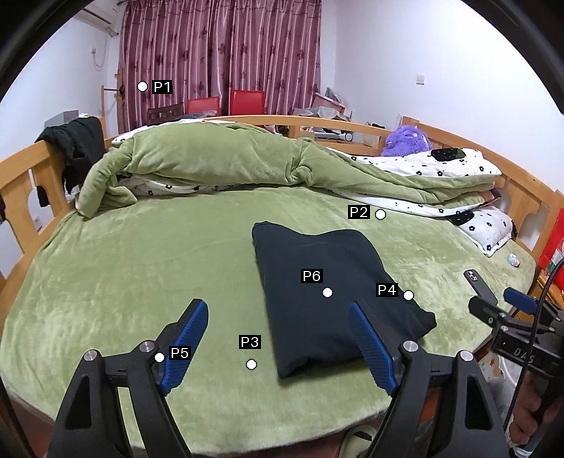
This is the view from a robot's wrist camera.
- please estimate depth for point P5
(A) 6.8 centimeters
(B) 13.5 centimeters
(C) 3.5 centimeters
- A
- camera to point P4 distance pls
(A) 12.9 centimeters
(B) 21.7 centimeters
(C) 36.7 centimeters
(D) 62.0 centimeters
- C
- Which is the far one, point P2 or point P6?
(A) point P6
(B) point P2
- B
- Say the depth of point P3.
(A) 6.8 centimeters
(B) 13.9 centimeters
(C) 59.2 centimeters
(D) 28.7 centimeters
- D
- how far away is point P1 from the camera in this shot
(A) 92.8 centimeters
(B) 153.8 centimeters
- B
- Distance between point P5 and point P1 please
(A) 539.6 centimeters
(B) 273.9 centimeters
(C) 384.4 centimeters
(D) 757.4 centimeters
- B
